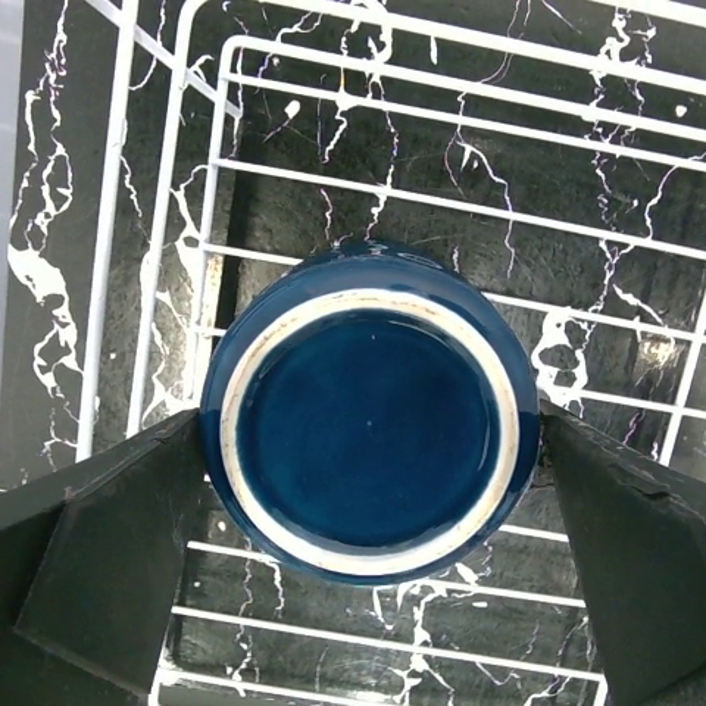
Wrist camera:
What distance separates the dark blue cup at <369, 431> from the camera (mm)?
133mm

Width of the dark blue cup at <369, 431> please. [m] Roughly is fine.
0.08m

